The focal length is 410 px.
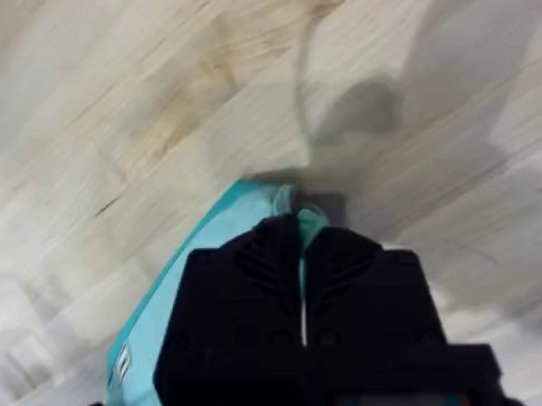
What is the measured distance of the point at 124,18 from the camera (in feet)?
0.95

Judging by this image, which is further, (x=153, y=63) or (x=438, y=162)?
(x=153, y=63)

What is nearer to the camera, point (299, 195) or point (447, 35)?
point (447, 35)

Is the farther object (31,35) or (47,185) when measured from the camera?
(47,185)

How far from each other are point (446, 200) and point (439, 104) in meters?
0.06

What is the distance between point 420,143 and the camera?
250 mm

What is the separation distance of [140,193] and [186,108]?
7.9 centimetres

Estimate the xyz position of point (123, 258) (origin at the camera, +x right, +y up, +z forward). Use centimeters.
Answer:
(-12.1, -4.6, 35.2)

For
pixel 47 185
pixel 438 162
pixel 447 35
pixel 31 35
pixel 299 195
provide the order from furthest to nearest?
pixel 47 185
pixel 31 35
pixel 299 195
pixel 438 162
pixel 447 35

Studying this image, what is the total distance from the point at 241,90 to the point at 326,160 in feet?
0.24

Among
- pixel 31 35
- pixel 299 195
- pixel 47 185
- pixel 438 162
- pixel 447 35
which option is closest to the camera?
pixel 447 35

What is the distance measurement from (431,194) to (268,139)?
114 millimetres

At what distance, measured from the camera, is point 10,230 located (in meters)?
0.38

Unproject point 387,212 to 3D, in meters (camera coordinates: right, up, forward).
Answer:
(0.077, -0.006, 0.269)

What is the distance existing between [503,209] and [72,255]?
1.110ft

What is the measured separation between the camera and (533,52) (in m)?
0.22

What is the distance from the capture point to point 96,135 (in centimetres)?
32.6

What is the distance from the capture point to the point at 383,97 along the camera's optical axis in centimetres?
24.9

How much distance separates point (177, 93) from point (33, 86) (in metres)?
0.12

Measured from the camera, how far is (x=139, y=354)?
31.0cm

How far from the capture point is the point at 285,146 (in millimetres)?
279

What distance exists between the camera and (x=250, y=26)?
264mm

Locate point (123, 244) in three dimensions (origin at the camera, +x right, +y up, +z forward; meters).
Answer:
(-0.120, -0.034, 0.347)
